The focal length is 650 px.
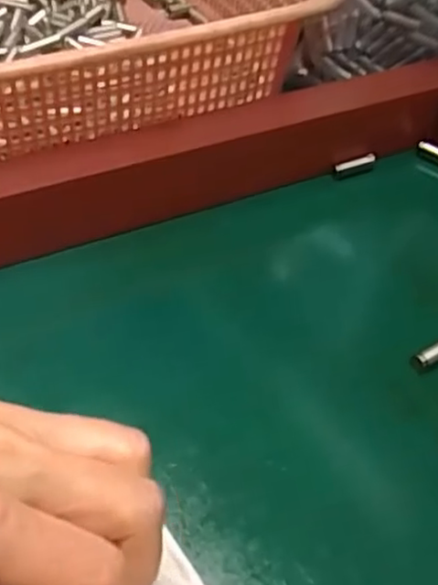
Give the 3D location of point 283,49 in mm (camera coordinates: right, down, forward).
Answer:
(33, -126, 352)

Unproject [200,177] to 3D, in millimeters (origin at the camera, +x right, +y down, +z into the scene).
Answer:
(-9, -55, 319)

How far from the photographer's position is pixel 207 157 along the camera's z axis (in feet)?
1.025

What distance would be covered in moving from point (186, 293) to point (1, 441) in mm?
385

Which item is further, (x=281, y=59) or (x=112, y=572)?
(x=281, y=59)

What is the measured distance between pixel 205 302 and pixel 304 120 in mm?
234

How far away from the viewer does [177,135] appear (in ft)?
1.006

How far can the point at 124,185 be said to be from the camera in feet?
0.987

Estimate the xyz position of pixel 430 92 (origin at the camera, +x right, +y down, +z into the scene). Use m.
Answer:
(0.111, -0.104, 0.352)

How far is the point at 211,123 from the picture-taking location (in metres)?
0.315

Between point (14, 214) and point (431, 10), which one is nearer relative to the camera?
point (14, 214)

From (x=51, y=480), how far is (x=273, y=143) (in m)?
0.221

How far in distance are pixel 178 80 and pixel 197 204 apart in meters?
0.060

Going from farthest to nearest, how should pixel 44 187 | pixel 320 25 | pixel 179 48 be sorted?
pixel 320 25 > pixel 179 48 > pixel 44 187

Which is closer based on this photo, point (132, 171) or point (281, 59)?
point (132, 171)

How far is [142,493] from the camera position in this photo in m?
0.164

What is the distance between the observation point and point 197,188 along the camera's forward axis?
32.3 centimetres

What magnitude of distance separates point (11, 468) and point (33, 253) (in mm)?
169

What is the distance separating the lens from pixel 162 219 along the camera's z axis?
0.327 meters

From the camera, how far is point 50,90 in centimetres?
30.1

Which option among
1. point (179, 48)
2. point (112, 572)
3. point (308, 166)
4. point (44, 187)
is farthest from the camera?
point (308, 166)

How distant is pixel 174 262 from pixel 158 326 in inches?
8.18

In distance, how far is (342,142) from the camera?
351 millimetres
